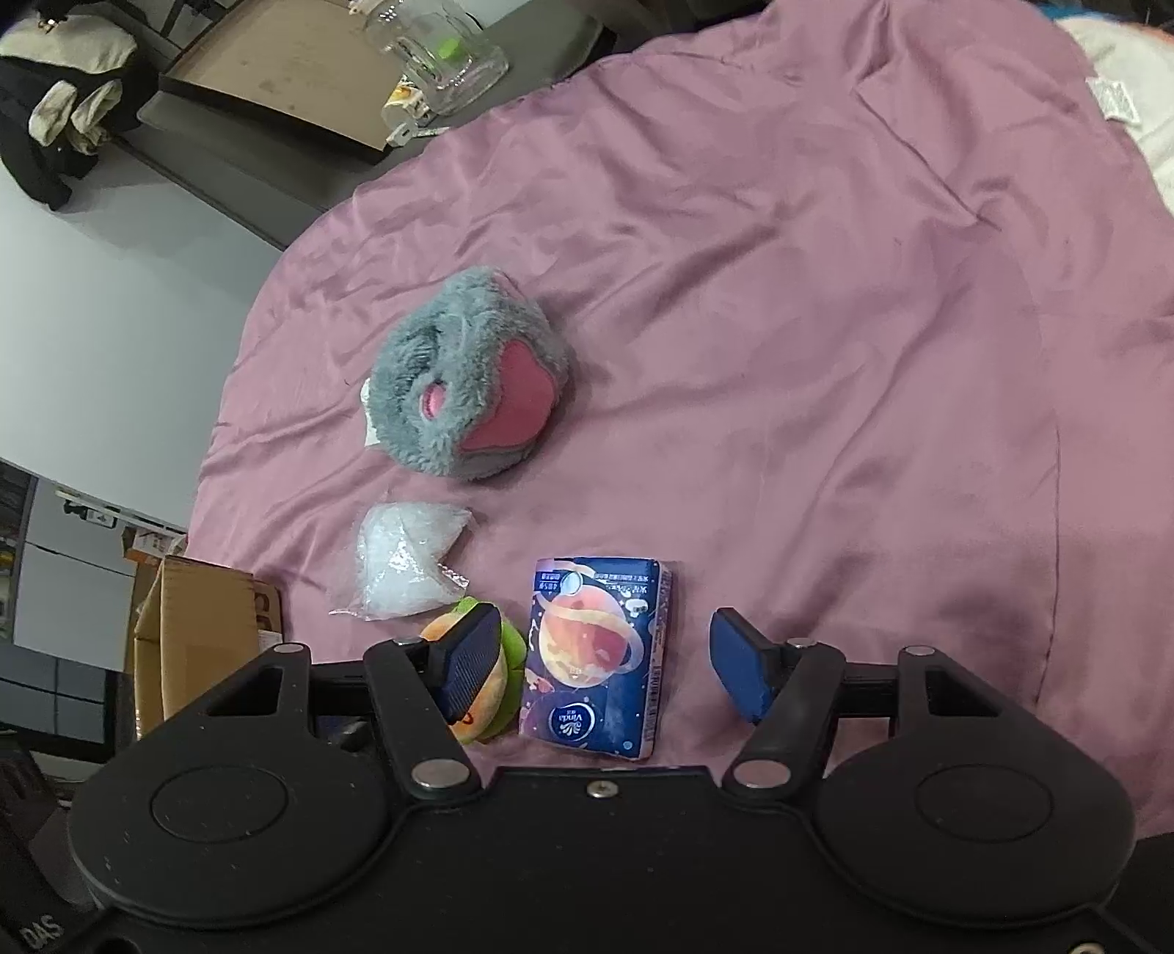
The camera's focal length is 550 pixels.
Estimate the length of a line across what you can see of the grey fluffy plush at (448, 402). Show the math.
Physical span ≈ 9.2 cm
Edges: (393, 458), (540, 310)
Apparent span = √((540 − 393)² + (458 − 310)²) = 209 px
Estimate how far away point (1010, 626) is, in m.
0.129
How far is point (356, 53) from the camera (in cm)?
62.5
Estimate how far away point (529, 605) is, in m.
0.227
